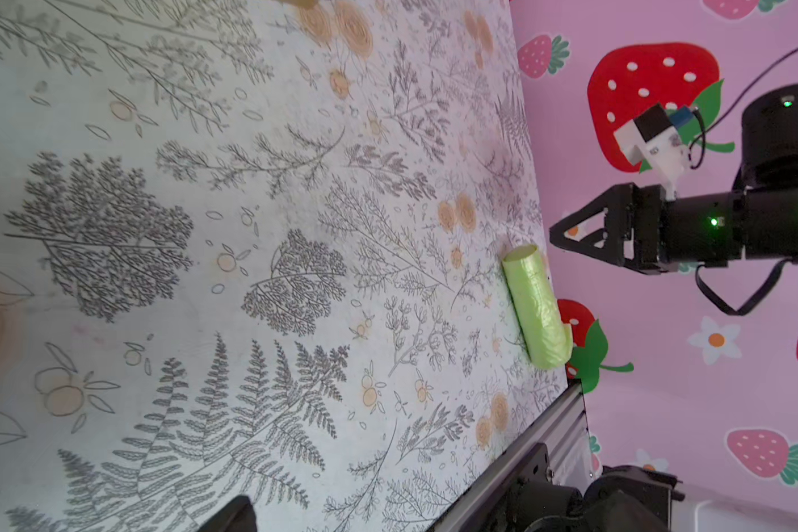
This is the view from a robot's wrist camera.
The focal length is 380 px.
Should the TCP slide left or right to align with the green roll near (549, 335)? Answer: Right
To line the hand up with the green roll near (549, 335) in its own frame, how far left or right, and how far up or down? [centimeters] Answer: Right: 13.0 centimeters, down: 15.7 centimeters
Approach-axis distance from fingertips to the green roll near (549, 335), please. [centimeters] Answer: Approx. 31.7 centimeters
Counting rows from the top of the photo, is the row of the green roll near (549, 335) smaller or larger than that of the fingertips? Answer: Smaller
